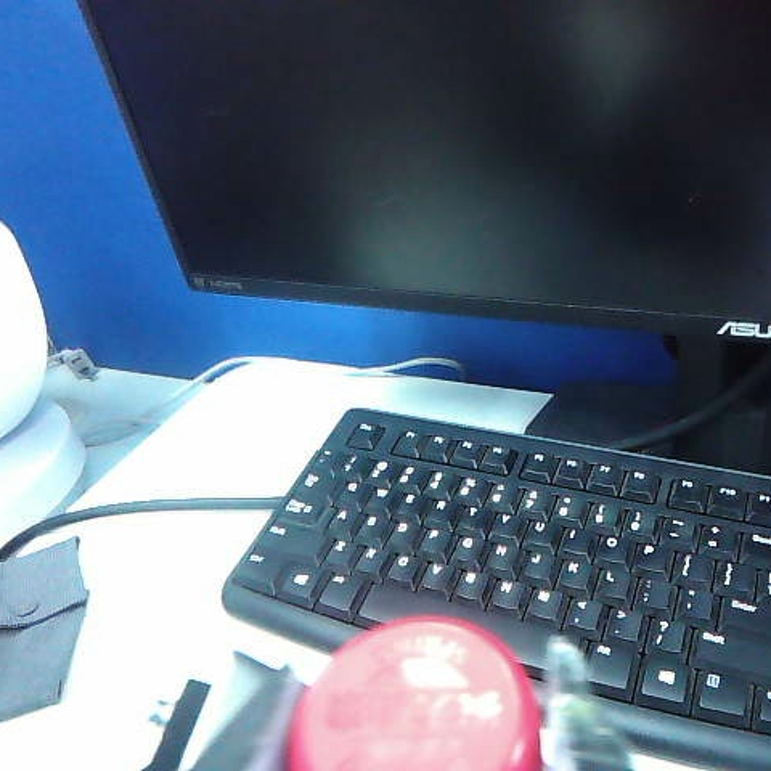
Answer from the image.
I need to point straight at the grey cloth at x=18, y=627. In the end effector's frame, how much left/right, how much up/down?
Left 242 mm, down 226 mm.
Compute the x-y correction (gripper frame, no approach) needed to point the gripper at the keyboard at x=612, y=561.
Right 64 mm, down 180 mm.
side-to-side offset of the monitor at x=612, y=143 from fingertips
Right 52 mm.
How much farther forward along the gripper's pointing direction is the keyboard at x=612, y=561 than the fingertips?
Approximately 199 mm.
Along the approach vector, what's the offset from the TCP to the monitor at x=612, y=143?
Approximately 235 mm.
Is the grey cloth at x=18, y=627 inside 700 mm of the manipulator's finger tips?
Yep.
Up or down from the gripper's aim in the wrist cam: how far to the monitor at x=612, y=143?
Up 11 mm.
